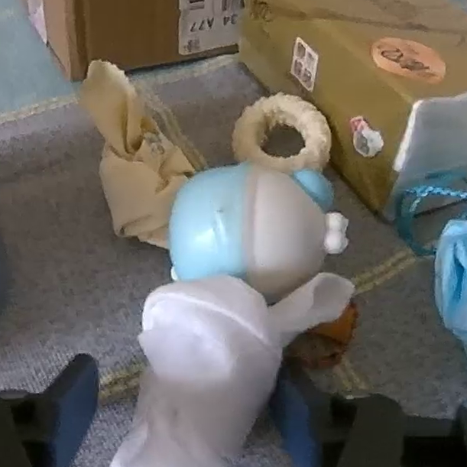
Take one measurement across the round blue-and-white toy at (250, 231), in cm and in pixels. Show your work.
True span ≈ 5.4 cm
Edge pixels: (169, 223), (347, 241)
Span in the image = √((347 - 169)² + (241 - 223)²) = 179 px
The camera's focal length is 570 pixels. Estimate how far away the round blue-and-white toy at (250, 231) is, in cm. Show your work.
Distance from the camera = focal length × true span / span in the image = 570 × 5.4 / 179 = 17.2 cm
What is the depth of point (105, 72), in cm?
20.9
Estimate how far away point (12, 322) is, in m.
0.184
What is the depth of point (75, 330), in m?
0.183
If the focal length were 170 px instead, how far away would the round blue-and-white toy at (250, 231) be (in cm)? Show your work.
Distance from the camera = focal length × true span / span in the image = 170 × 5.4 / 179 = 5.1 cm
